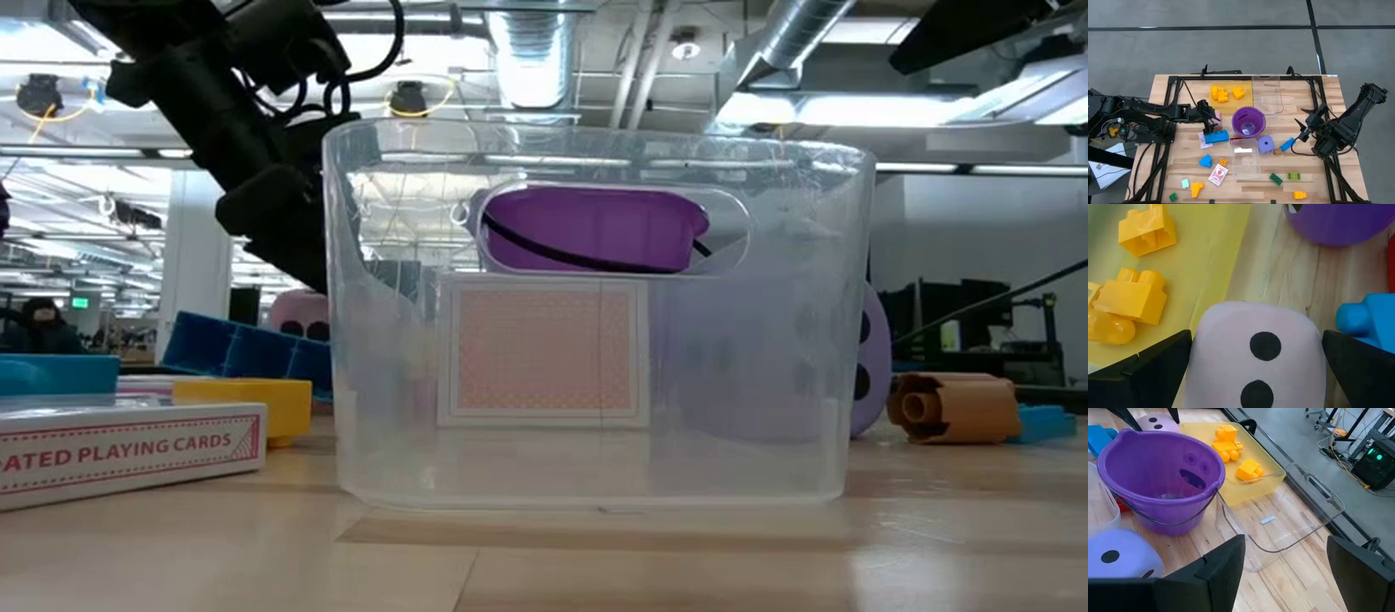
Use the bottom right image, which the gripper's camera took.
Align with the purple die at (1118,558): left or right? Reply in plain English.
Left!
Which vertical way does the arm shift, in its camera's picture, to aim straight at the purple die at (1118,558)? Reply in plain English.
Move down in the image.
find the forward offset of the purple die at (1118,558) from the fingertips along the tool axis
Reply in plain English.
9.3cm forward.
